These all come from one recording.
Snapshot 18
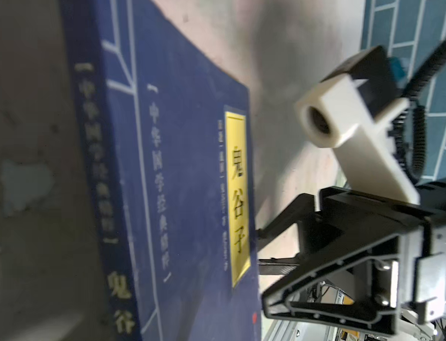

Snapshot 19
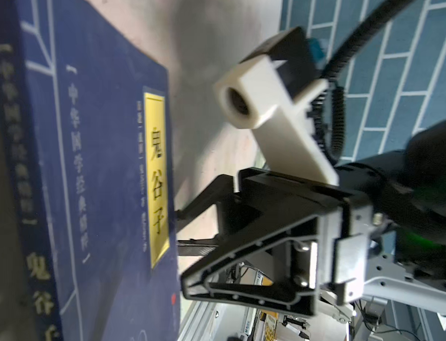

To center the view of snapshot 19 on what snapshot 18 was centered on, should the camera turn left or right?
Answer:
Left.
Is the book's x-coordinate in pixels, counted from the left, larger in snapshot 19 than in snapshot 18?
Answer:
No.
